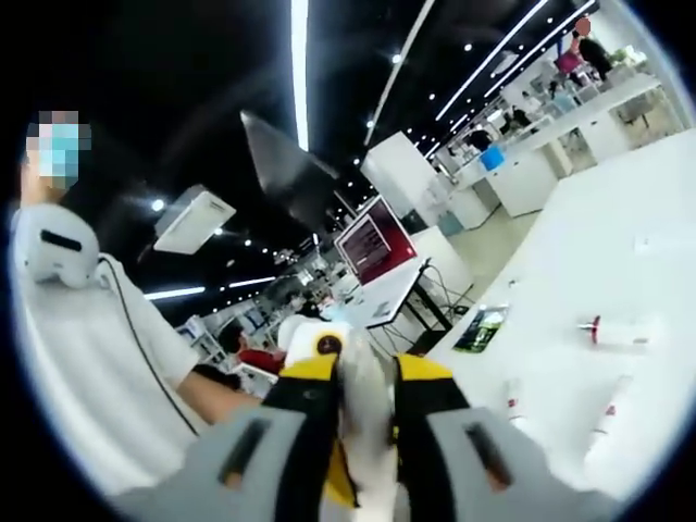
Query: How far off is the dark flat packet at 482,328 from the red screen at 375,241 in feet?
Result: 1.5
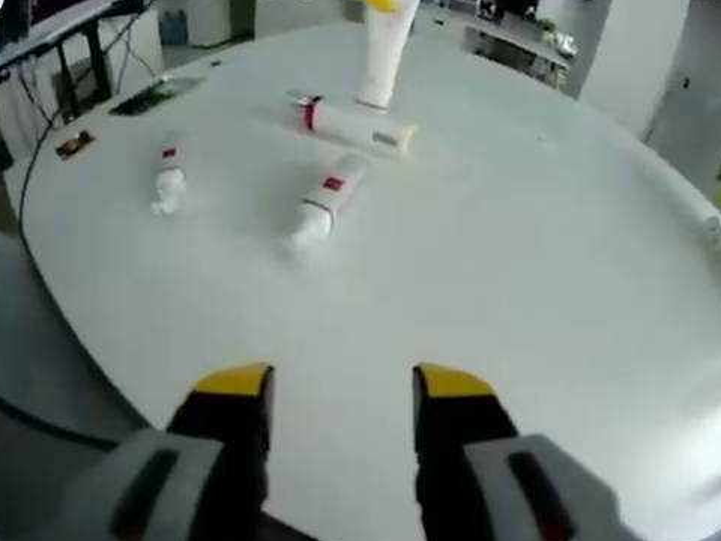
Query: How far off is the table at 559,266 from the white tube at 383,44 in feet?
Result: 1.0
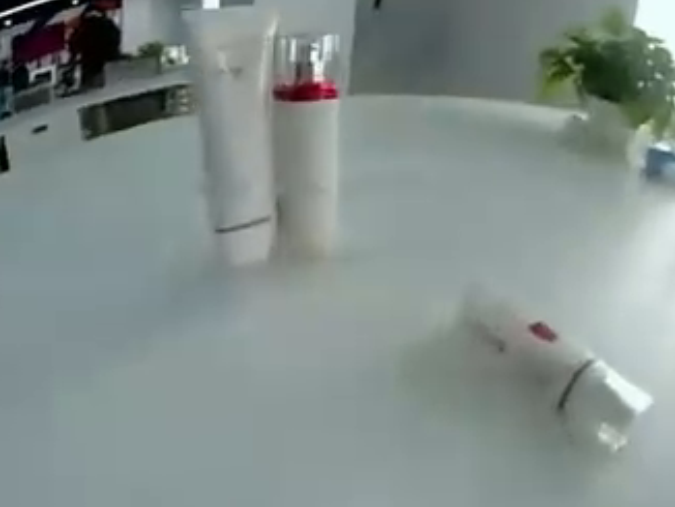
Query: How far off is the tall white tube at 237,127 from the potted plant at 620,71 in feet?
Result: 3.0
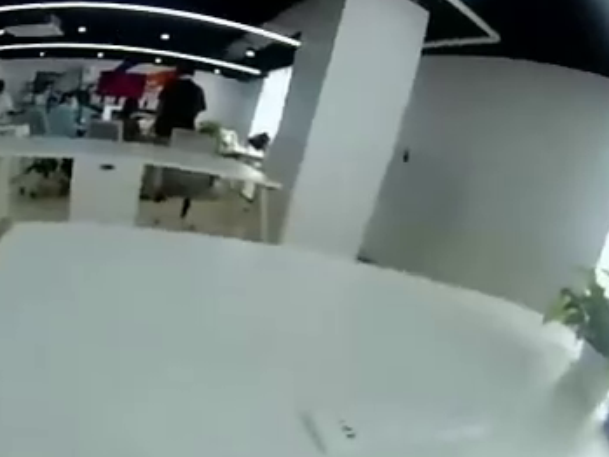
Query: How far off is the point at 280,199 from the point at 119,182 in feet?
Result: 3.8
